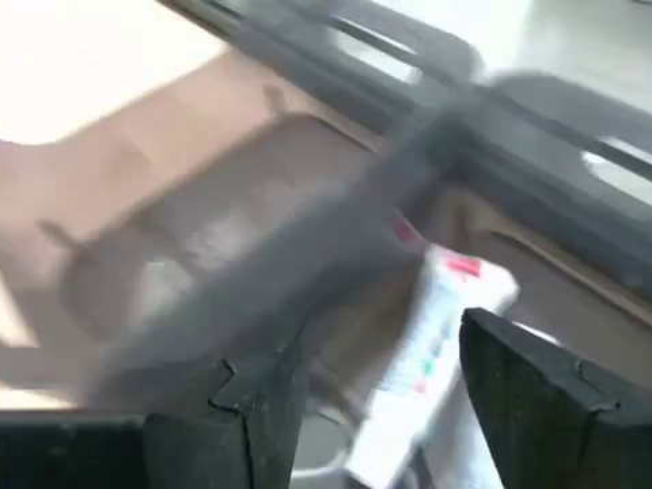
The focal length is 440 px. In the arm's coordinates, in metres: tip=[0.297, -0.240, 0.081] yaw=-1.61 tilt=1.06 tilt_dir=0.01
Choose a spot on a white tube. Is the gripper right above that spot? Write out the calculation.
White tube: pixel (432, 356)
Spot straight below the gripper: (384, 406)
Error right in the image: about 0.019 m
Error up in the image: about 0.018 m
Image right, in the arm's axes = (cos(yaw), sin(yaw)) = (cos(-1.61), sin(-1.61)) = (-0.039, -0.999)
Image up, in the arm's axes = (-sin(yaw), cos(yaw)) = (0.999, -0.039)
Move = error right * image right + error up * image up = 0.019 * (-0.039, -0.999) + 0.018 * (0.999, -0.039) = (0.017, -0.020) m
Target = tip + move = (0.297, -0.240) + (0.017, -0.020) = (0.314, -0.260) m
Length of the move = sqrt(0.017^2 + (-0.020)^2) = 0.026 m
Lined up (within 0.02 m)? 0.026 >= 0.02, so no
